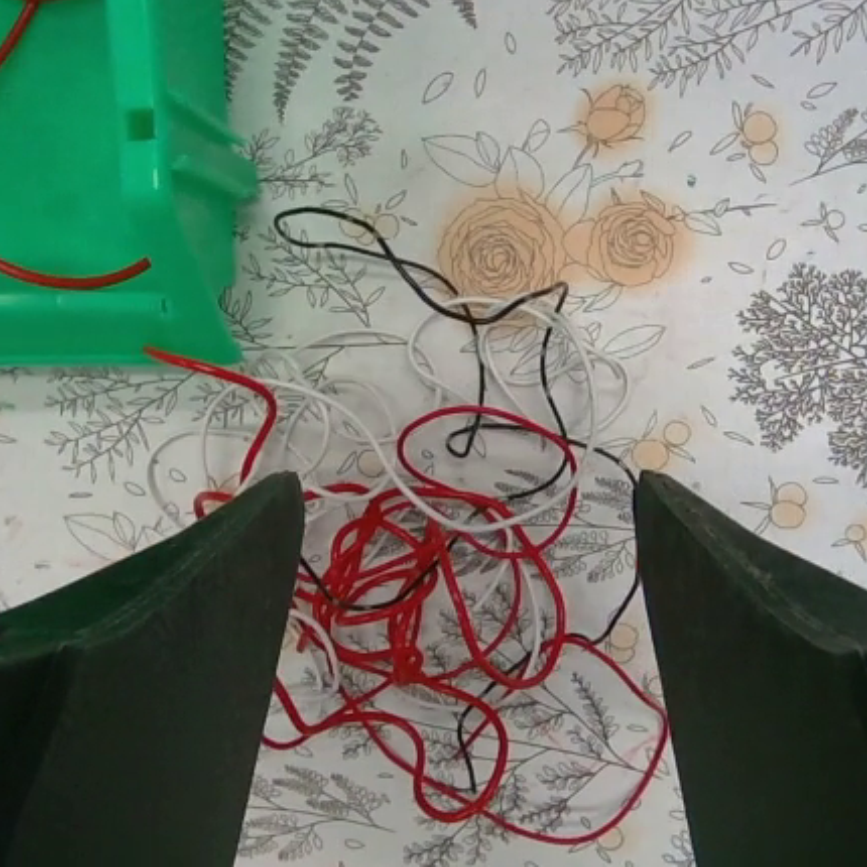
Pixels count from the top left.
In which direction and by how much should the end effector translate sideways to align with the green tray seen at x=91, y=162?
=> Left 0.122 m
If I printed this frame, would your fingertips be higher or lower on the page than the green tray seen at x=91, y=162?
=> Lower
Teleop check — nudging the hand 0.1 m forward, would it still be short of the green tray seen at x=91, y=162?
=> Yes
